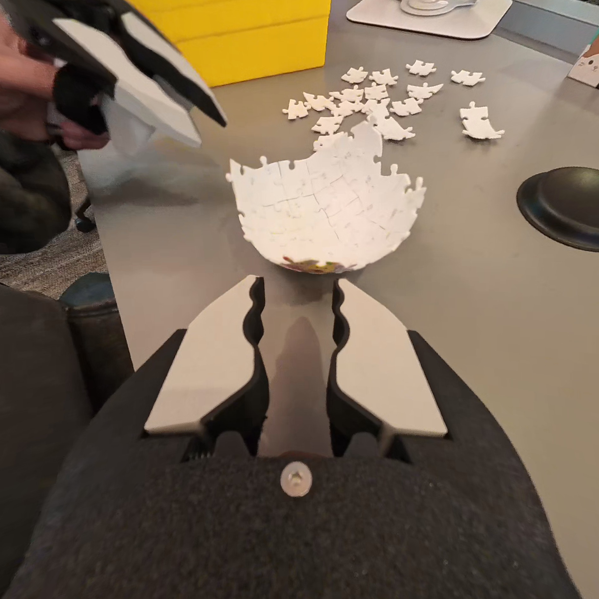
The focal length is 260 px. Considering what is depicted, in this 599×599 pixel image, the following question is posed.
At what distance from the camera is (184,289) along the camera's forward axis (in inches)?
8.07

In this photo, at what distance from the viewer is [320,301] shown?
7.60 inches

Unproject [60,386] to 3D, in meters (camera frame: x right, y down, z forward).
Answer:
(-0.157, 0.057, 0.168)

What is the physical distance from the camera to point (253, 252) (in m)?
0.22

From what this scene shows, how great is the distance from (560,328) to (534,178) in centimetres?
14.4

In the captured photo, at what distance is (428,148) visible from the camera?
266 mm

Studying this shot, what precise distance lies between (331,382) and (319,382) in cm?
9.7

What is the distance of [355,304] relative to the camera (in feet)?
0.34

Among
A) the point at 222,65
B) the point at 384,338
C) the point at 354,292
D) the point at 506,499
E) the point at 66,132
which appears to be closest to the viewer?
the point at 506,499

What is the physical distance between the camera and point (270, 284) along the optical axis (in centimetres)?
20.3

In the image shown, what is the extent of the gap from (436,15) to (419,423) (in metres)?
0.61

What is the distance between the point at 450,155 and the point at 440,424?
28.9cm

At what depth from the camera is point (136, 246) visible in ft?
0.75

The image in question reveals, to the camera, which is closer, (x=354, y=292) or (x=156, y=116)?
(x=354, y=292)

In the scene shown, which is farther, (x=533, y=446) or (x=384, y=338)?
(x=533, y=446)

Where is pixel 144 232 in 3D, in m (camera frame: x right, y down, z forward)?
(-0.142, -0.062, 0.237)

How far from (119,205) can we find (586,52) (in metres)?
0.53

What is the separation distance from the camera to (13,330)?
16.6 cm

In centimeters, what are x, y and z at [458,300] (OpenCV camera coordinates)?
(11.6, 0.1, 18.6)

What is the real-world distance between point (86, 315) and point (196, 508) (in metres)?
0.26

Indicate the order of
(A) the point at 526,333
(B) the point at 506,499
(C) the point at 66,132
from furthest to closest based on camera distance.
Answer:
(C) the point at 66,132 → (A) the point at 526,333 → (B) the point at 506,499

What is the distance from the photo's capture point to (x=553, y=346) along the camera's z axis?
0.17m

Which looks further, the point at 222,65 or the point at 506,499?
the point at 222,65
